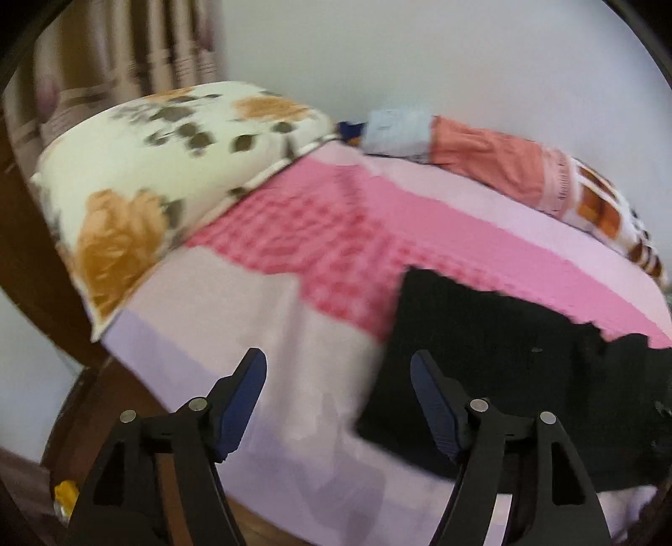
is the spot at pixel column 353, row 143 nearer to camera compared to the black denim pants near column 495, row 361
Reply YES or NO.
NO.
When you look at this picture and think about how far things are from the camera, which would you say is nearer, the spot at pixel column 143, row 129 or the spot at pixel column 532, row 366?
The spot at pixel column 532, row 366.
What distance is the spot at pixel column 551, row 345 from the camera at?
19.6 centimeters.
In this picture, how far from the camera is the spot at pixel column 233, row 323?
25.3 centimeters.
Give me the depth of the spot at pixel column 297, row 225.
35.2 centimeters.
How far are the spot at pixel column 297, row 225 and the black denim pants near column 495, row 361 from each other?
29.5 centimeters.
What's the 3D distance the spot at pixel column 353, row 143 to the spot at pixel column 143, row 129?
43.9 centimeters.
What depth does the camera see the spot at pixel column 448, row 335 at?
19.6 centimeters.
